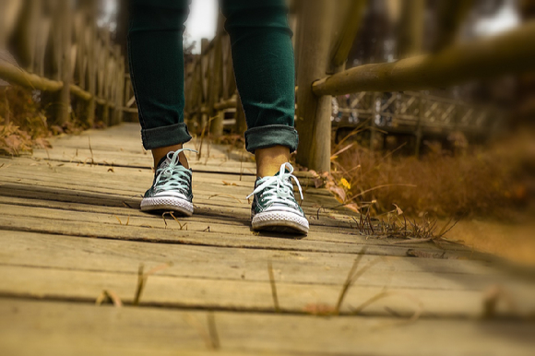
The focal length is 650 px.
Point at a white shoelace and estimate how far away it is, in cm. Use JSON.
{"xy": [279, 186], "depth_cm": 118.8}
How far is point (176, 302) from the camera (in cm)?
80.5
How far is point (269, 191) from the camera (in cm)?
117.6
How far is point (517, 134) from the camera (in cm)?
67.0
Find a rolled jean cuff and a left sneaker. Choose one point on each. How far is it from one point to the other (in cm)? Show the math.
Rolled jean cuff: at (271, 137), depth ≈ 121.2 cm
Left sneaker: at (278, 204), depth ≈ 115.1 cm
Gap across the image ≈ 12.3 cm
Depth gap = 121.2 - 115.1 = 6.1 cm
Total distance = √(gap across the image² + depth gap²) = √(12.3² + 6.1²) = 13.7 cm
